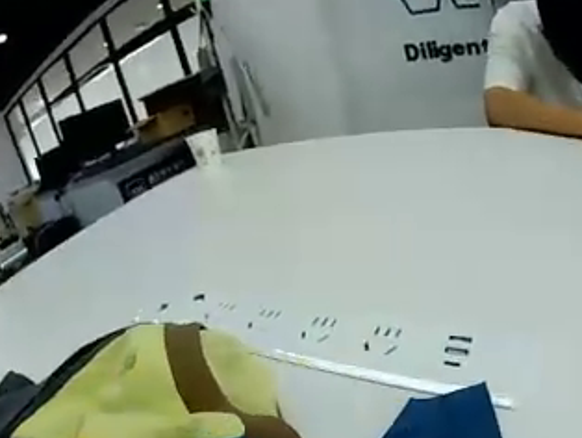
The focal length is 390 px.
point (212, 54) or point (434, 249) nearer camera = point (434, 249)
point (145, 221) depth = 24.2 inches
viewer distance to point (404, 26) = 88.6 inches
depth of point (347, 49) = 97.3 inches
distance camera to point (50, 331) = 13.4 inches
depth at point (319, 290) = 11.3 inches
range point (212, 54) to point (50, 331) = 98.1 inches
